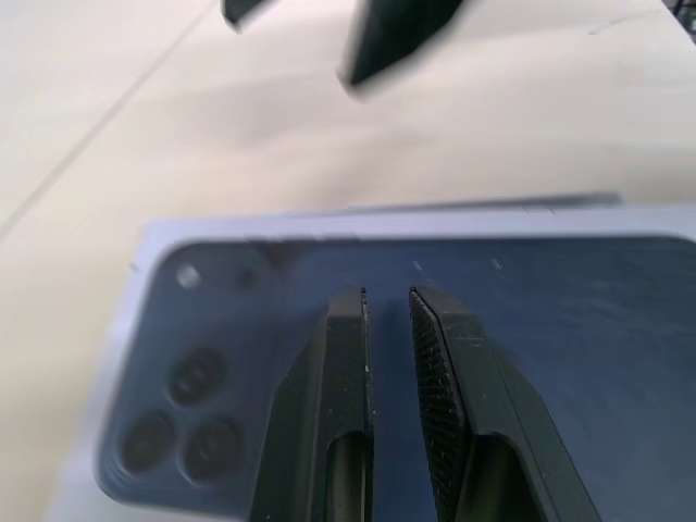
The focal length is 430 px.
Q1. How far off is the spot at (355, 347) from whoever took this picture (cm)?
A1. 7.1 cm

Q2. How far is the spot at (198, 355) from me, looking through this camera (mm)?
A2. 115 mm

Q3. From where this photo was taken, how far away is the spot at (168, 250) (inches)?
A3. 5.5 in

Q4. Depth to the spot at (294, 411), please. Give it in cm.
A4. 6.2 cm

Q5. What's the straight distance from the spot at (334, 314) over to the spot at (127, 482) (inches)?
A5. 2.8 in

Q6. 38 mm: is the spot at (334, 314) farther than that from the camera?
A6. yes

